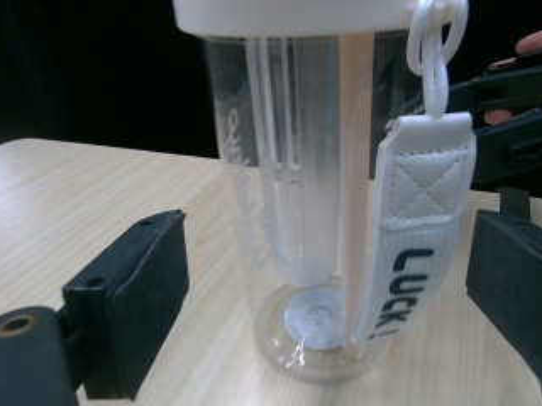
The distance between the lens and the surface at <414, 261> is 10.9 centimeters.
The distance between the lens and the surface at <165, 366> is 18.6 centimeters.
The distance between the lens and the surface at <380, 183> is 9.7 centimeters.
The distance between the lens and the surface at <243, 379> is 17.6 centimeters.
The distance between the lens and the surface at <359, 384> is 16.7 centimeters.
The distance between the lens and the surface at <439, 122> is 8.8 centimeters.
